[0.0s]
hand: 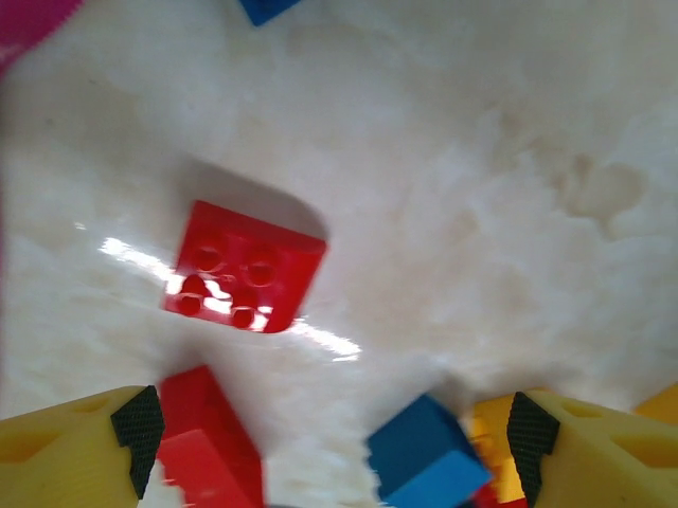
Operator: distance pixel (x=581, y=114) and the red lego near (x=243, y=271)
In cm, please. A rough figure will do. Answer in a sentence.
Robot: Pixel (x=581, y=114) and the red lego near (x=243, y=271) sit about 13cm from each other.
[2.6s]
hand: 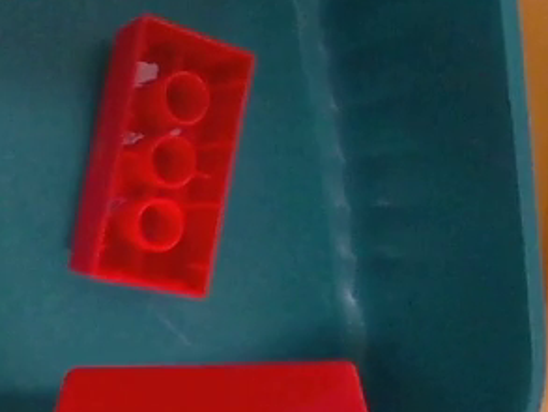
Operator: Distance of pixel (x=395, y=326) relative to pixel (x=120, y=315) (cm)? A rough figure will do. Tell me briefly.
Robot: Measured in 3D, the distance from pixel (x=120, y=315) to pixel (x=395, y=326) is 8cm.
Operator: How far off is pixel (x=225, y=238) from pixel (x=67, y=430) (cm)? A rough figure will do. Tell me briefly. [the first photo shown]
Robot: Measured point to point, pixel (x=67, y=430) and pixel (x=225, y=238) are 6cm apart.
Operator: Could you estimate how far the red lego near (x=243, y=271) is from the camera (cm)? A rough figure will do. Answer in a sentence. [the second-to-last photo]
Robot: The red lego near (x=243, y=271) lies at roughly 13cm from the camera.
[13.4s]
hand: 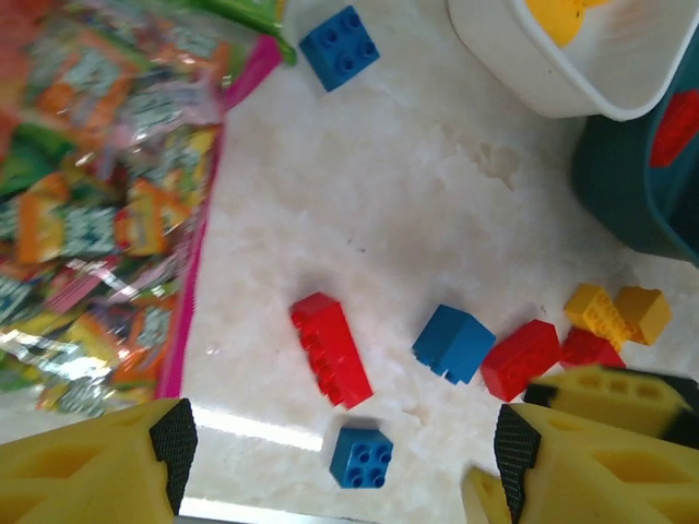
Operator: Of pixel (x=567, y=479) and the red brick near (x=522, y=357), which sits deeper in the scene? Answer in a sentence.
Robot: Of the pair pixel (x=567, y=479) and the red brick near (x=522, y=357), the one farther out is the red brick near (x=522, y=357).
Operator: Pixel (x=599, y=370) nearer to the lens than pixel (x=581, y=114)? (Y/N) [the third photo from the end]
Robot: N
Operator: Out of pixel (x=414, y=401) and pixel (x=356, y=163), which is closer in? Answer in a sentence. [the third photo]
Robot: Of pixel (x=414, y=401) and pixel (x=356, y=163), the shallower in depth is pixel (x=356, y=163).
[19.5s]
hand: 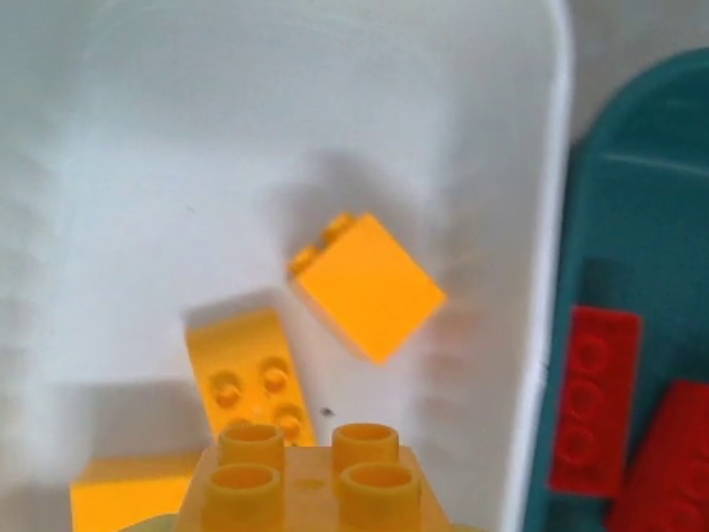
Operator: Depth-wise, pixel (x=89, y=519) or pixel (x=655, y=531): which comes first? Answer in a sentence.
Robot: When pixel (x=89, y=519) and pixel (x=655, y=531) are compared by distance to the camera, the closer is pixel (x=89, y=519).
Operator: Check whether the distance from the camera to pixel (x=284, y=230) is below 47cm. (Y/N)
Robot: Y
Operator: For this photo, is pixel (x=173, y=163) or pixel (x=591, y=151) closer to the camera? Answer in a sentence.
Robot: From the camera's viewpoint, the closer of pixel (x=173, y=163) and pixel (x=591, y=151) is pixel (x=591, y=151).
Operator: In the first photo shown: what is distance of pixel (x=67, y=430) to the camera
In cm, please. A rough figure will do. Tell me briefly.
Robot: Pixel (x=67, y=430) is at a depth of 7cm.
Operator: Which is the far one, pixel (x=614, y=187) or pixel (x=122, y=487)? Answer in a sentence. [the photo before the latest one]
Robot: Of the pair pixel (x=614, y=187) and pixel (x=122, y=487), the one farther out is pixel (x=614, y=187).
